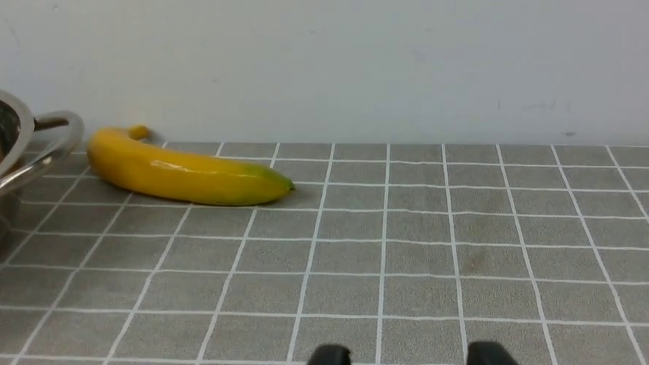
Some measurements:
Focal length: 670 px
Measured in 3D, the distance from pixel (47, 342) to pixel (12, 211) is 11 cm.
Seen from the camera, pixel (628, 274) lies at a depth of 41 cm.
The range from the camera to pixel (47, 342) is 39 cm.
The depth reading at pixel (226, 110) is 60 cm.
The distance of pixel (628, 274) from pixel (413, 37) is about 26 cm.
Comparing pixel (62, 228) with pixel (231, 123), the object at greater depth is pixel (231, 123).
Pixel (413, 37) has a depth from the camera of 55 cm.
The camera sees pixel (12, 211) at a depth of 45 cm.
